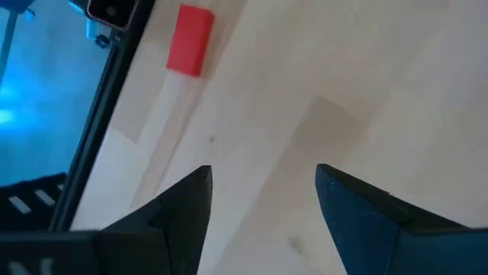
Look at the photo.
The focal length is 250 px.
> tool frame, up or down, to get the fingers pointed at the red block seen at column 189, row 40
up
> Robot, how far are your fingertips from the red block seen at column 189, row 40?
approx. 18.1 centimetres
